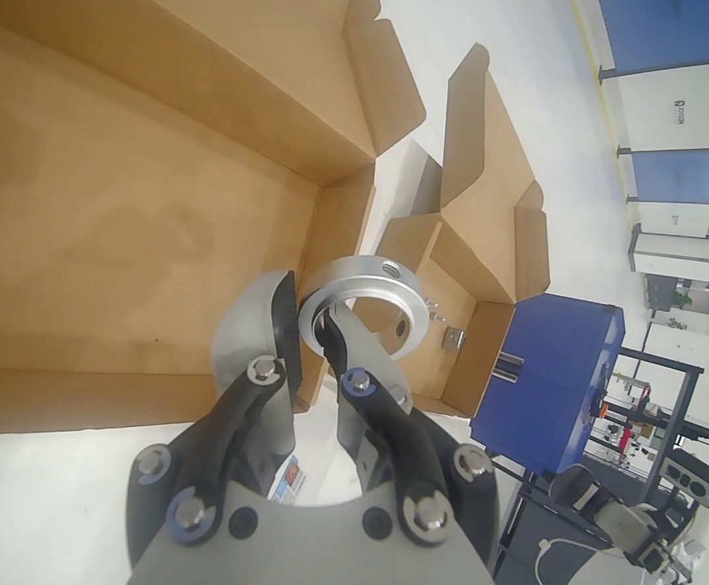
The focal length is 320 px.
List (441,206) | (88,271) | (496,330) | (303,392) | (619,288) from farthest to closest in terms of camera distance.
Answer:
(619,288) → (496,330) → (441,206) → (303,392) → (88,271)

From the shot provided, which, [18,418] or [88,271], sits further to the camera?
[88,271]

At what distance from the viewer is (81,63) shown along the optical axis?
170 millimetres

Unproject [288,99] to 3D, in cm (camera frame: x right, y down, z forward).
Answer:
(-4.5, -13.3, 21.5)

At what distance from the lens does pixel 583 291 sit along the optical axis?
431.3 centimetres

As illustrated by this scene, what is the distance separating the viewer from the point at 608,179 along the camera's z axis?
413.3 cm

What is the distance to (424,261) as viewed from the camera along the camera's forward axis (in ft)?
1.16

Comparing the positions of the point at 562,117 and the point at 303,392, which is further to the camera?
the point at 562,117

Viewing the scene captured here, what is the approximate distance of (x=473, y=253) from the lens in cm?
44.4

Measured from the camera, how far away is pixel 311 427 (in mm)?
305

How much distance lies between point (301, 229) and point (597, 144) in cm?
443.8

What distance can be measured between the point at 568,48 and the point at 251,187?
3.45 m

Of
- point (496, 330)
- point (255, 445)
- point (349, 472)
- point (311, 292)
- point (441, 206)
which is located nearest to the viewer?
point (255, 445)

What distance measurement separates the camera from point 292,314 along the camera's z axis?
12.1 cm

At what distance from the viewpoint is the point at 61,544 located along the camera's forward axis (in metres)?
0.20

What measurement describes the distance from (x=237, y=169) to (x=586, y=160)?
13.505 ft

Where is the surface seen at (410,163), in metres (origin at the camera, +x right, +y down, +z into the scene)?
(0.070, -0.165, 0.418)

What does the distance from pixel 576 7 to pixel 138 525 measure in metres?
3.87

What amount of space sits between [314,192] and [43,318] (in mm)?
244

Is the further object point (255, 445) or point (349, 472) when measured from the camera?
point (349, 472)

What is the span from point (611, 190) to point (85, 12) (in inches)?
220.73

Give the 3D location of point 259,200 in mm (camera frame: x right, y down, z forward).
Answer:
(-84, -82, 276)

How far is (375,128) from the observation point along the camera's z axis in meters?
0.29
